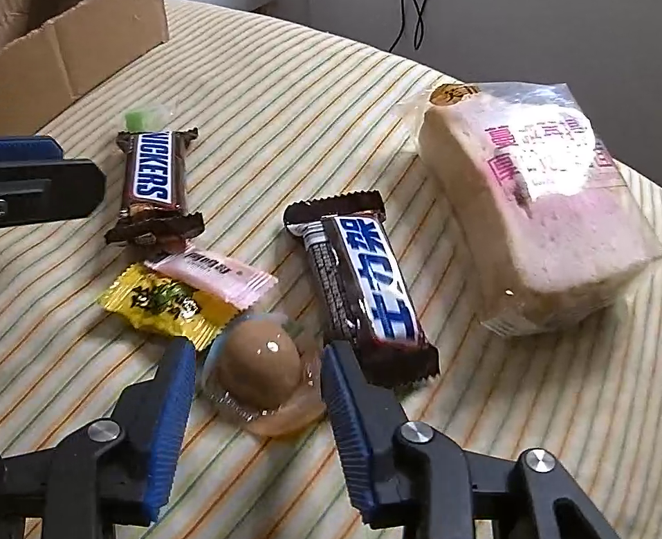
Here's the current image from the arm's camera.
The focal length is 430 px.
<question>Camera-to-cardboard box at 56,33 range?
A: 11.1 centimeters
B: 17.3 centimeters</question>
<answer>B: 17.3 centimeters</answer>
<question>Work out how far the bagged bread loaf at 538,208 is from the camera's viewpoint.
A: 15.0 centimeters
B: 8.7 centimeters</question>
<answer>A: 15.0 centimeters</answer>
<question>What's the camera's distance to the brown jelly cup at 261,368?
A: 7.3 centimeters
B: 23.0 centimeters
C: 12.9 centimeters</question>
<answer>C: 12.9 centimeters</answer>
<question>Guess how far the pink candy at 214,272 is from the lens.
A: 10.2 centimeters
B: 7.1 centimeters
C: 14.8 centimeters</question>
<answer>C: 14.8 centimeters</answer>
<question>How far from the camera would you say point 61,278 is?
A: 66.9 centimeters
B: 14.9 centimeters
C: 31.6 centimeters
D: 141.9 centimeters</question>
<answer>B: 14.9 centimeters</answer>
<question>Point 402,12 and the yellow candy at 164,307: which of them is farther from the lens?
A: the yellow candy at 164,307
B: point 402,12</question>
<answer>B: point 402,12</answer>
